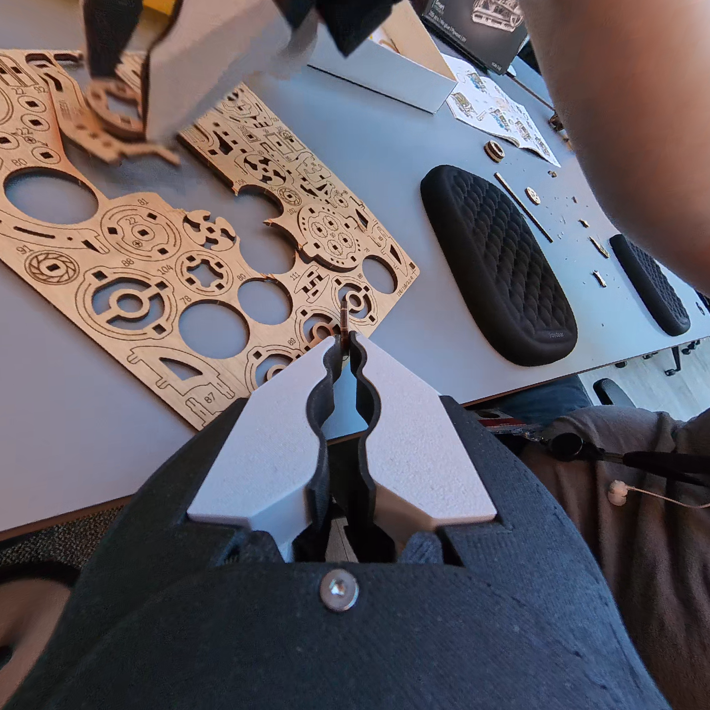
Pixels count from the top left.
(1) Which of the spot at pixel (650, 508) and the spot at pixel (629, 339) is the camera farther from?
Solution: the spot at pixel (629, 339)
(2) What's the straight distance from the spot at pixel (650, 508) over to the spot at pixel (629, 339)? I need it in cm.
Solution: about 22.5 cm
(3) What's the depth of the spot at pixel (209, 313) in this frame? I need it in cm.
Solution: about 13.0 cm
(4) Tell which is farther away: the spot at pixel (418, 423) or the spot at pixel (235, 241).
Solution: the spot at pixel (235, 241)
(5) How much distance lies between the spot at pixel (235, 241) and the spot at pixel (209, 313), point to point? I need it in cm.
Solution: about 4.0 cm
